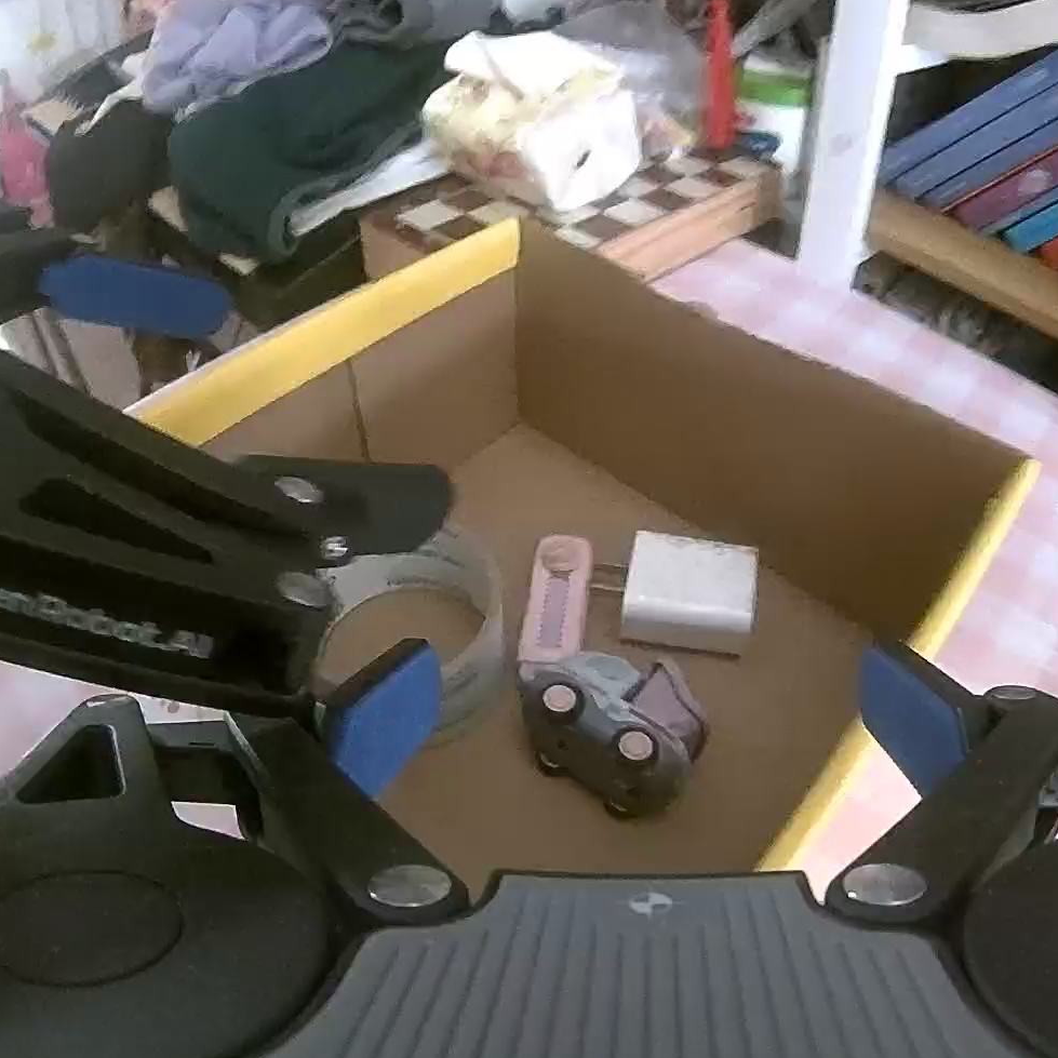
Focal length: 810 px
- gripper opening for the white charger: 2.1 in
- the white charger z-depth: 12.6 in
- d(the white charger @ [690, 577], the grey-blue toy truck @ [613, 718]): 3.1 in
